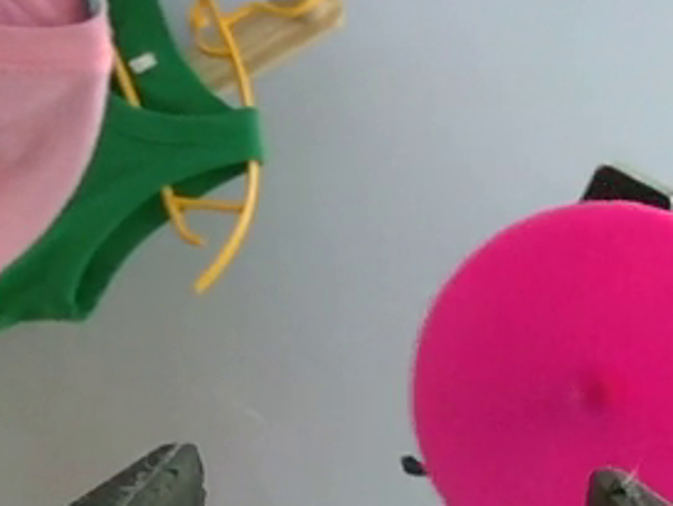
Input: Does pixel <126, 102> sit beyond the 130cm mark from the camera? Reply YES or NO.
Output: NO
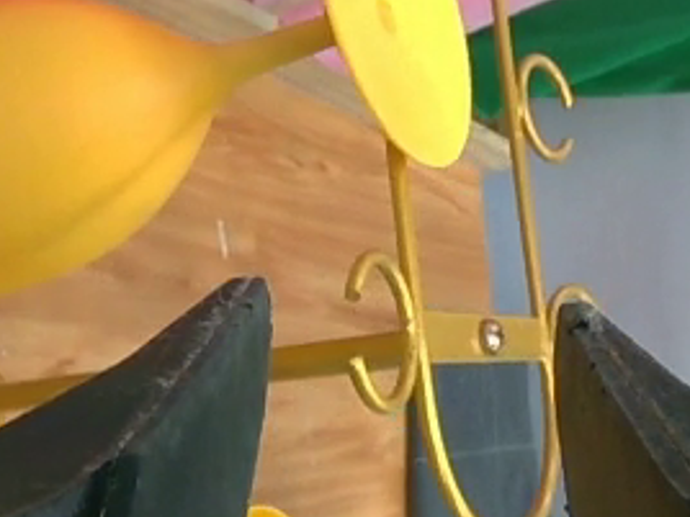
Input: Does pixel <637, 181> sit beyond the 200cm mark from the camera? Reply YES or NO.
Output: NO
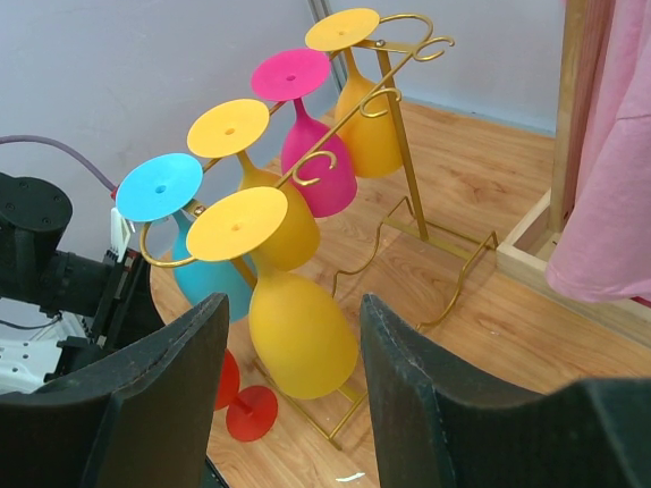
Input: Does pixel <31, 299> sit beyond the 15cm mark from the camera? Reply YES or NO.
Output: YES
